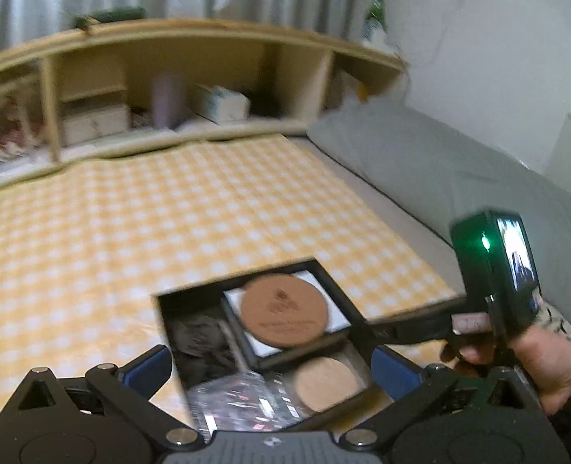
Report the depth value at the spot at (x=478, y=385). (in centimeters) I'd say 7.3 cm.
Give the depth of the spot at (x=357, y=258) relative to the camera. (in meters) Maybe 0.478 m.
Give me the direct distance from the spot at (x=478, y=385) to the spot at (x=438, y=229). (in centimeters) I'd say 58.6 cm.
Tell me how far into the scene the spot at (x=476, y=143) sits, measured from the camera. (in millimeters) 686 mm from the camera.
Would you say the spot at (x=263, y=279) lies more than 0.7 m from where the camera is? No
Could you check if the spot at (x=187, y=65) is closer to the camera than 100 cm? Yes
